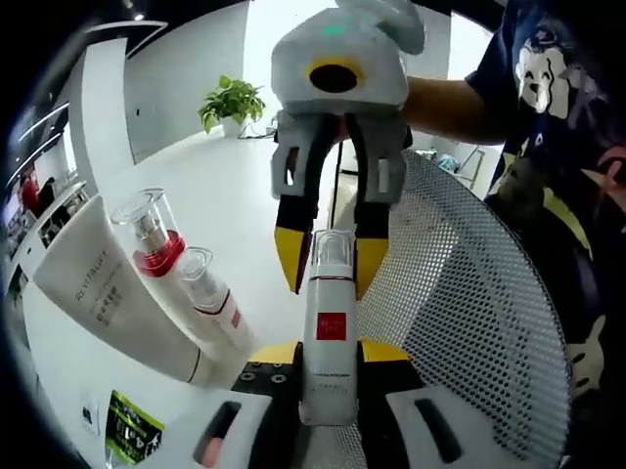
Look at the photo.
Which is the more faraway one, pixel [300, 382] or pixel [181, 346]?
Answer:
pixel [181, 346]
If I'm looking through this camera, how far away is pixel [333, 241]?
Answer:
5.3 inches
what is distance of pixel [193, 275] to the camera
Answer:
4.4 inches
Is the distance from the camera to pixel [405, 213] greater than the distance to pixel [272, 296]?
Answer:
no
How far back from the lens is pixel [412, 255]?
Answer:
6.9 inches
